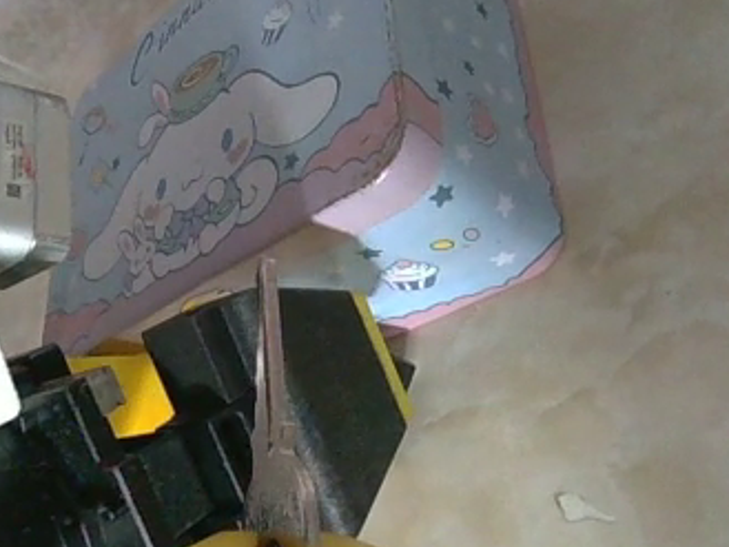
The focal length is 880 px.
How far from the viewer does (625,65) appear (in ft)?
0.86

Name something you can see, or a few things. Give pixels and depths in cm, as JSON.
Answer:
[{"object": "tin", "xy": [306, 111], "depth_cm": 23.8}, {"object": "key", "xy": [269, 377], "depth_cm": 9.6}]

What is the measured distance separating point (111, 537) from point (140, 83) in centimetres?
19.3

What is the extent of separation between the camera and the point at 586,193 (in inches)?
10.18

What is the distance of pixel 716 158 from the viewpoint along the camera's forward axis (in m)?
0.23

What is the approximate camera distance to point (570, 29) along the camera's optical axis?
0.28 metres

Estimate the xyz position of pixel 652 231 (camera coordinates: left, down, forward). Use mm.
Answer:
(-75, -11, 239)

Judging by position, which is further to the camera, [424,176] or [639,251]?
[639,251]

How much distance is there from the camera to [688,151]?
240 millimetres

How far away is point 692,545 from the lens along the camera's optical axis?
0.21 metres

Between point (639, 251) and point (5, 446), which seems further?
point (639, 251)

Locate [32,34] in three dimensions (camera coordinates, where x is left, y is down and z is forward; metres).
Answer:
(0.271, -0.196, 0.681)

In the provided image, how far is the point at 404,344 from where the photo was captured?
0.946 ft

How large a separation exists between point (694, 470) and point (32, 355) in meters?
0.16

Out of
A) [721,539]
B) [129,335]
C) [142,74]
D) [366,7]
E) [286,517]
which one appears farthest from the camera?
[142,74]

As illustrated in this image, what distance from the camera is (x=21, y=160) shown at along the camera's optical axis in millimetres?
186

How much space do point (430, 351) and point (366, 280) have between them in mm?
43

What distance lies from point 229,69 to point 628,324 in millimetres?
141
